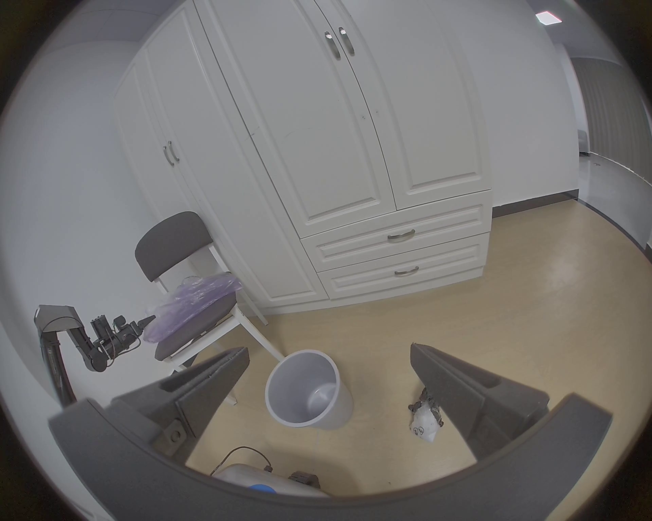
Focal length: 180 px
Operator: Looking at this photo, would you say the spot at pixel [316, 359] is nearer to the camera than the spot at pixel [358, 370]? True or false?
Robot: True.
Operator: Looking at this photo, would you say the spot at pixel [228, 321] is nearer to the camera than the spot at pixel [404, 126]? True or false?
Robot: False.
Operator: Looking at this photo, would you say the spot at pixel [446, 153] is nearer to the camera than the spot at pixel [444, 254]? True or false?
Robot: True.
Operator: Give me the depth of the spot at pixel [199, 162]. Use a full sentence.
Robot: The estimated depth of the spot at pixel [199, 162] from the camera is 577mm.
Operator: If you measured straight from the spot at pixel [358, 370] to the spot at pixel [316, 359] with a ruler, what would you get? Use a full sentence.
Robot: The Euclidean distance from the spot at pixel [358, 370] to the spot at pixel [316, 359] measures 227mm.
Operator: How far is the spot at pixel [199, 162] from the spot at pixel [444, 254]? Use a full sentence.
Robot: The segment joining the spot at pixel [199, 162] and the spot at pixel [444, 254] has a length of 1105mm.
